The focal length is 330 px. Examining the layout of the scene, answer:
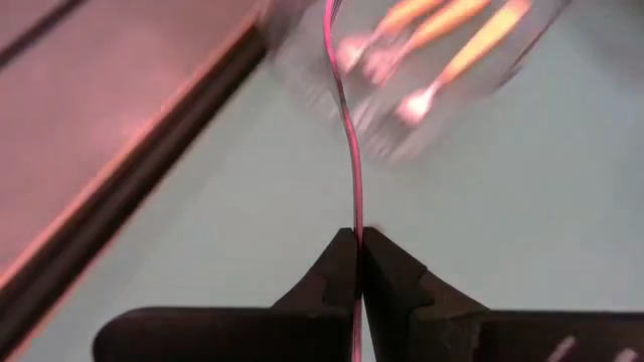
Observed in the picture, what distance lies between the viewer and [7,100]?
24.1 cm

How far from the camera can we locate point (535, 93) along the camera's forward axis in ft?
0.939

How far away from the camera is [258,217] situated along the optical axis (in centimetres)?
22.7

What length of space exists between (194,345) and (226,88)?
0.241 m

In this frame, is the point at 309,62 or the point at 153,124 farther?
the point at 309,62

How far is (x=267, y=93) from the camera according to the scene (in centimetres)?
26.0

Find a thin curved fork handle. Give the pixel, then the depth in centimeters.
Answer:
[465,58], 28.0 centimeters

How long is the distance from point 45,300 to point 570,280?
13.53 inches

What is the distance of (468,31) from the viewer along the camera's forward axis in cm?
30.0

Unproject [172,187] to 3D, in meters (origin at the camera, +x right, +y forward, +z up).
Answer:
(-0.107, 0.228, -0.002)

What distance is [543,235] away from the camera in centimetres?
24.0

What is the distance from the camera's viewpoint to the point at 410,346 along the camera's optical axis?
0.191ft

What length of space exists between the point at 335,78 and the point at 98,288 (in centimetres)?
22.6

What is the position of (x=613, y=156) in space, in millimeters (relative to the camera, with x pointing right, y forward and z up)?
(242, 270, 23)

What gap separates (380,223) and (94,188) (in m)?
0.196

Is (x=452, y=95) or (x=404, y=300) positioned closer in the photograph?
(x=404, y=300)

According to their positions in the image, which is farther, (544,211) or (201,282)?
(544,211)

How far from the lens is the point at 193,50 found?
0.865ft
